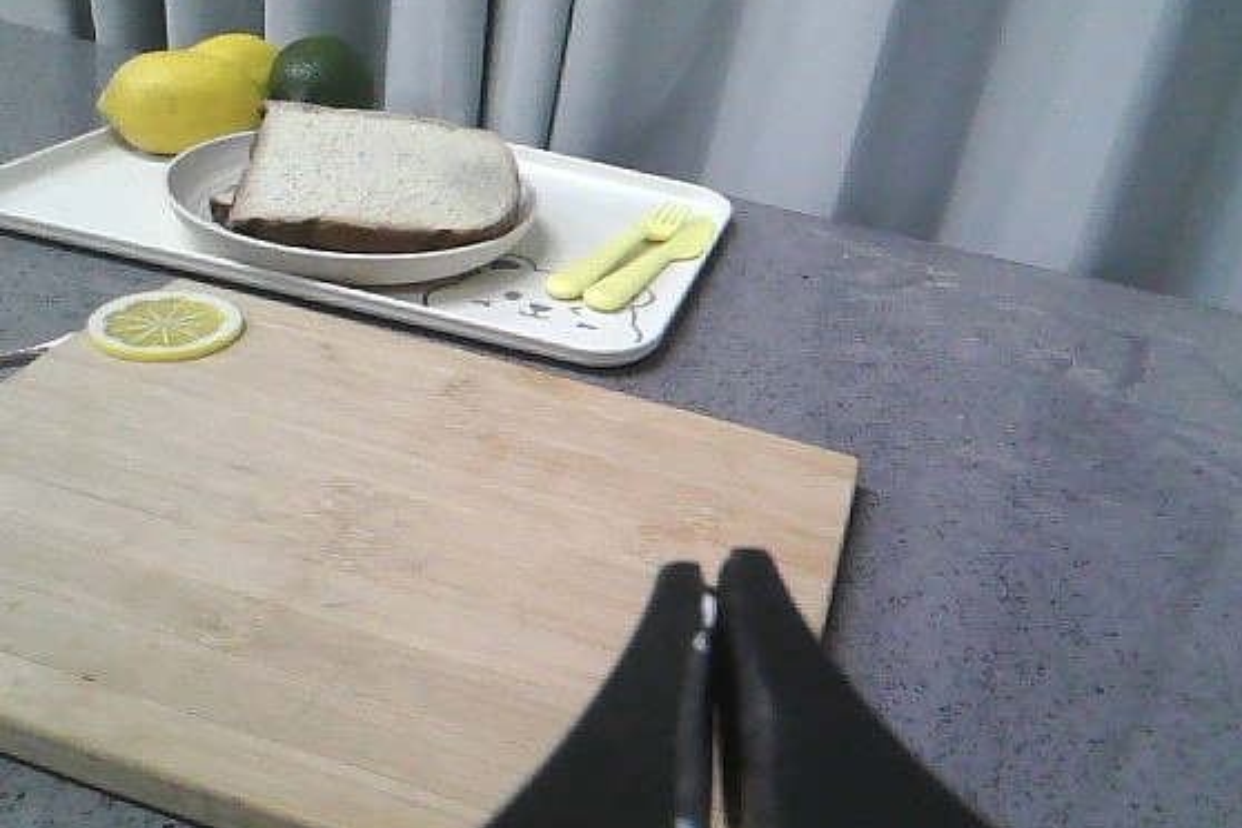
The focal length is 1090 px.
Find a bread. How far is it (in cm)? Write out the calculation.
Pixel: (352, 181)
Opposite edges: (249, 169), (516, 199)
Size in pixels = sqrt((516 - 249)^2 + (199 - 169)^2) = 269 px
Actual size: about 13.4 cm
Distance = focal length * actual size / size in pixels = 1090 * 13.4 / 269 = 54.3 cm
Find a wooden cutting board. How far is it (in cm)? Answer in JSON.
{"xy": [328, 566], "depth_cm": 35.8}
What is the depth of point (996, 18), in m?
0.757
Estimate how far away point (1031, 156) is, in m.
0.775
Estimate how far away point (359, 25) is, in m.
0.858
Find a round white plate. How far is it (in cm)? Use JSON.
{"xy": [205, 170], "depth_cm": 62.2}
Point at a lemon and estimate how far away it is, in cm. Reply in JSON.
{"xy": [150, 326], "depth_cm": 46.5}
